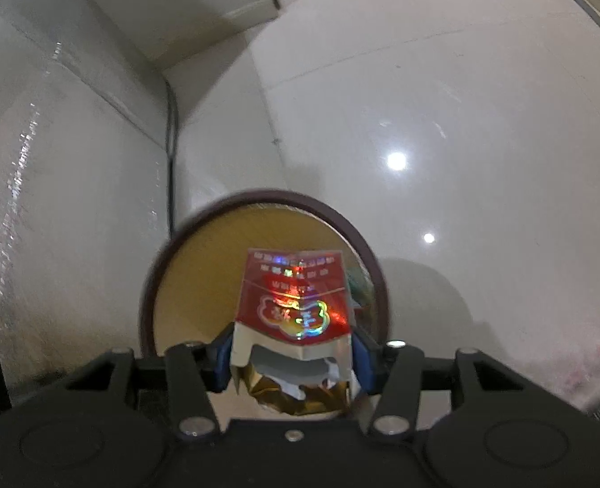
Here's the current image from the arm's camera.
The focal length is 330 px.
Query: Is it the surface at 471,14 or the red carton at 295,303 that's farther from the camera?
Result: surface at 471,14
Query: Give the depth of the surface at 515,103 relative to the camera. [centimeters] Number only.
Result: 54.8
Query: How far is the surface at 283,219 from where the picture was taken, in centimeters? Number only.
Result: 34.1
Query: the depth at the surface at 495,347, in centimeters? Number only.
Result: 44.4
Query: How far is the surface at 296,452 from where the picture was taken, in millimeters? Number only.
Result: 50
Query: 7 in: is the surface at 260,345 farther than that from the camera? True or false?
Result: false
